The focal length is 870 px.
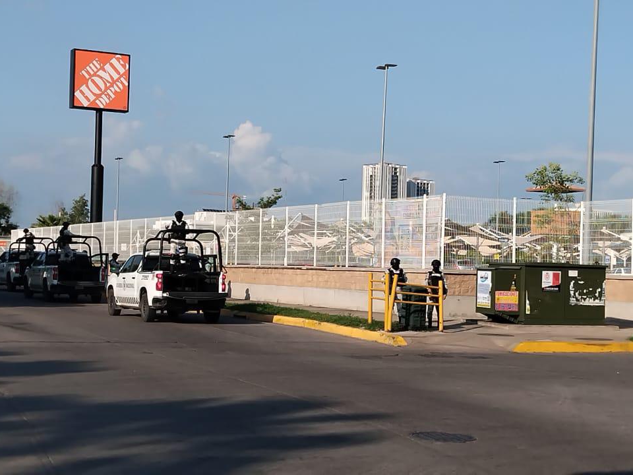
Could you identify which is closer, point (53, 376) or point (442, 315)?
point (53, 376)

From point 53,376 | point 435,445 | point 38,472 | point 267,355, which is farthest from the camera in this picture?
point 267,355

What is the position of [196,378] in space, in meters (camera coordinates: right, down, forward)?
(-1.62, 1.90, 11.74)

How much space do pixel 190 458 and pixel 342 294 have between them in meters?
19.8

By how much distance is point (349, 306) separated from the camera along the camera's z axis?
2629 centimetres

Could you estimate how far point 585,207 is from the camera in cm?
2274

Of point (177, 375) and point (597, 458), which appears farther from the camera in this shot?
point (177, 375)

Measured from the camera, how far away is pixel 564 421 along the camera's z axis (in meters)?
9.30

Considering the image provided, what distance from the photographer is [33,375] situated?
11.5 meters

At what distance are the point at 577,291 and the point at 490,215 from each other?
379cm

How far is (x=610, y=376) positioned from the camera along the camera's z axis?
13362 millimetres

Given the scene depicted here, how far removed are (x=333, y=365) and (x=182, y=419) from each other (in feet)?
17.6

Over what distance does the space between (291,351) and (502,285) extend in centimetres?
674

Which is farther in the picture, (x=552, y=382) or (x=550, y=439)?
(x=552, y=382)

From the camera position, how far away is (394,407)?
9847mm

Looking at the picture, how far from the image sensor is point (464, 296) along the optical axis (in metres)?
24.1

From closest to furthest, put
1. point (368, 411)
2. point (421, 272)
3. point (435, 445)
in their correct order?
point (435, 445) < point (368, 411) < point (421, 272)

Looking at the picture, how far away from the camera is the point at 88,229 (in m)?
46.8

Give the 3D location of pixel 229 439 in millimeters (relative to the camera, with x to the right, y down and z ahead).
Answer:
(-785, 1809, 7828)

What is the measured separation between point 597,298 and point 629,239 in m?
2.17

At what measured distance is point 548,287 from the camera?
2034cm

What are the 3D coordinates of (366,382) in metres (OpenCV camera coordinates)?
(0.67, 1.96, 11.82)

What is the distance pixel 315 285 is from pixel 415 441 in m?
20.1
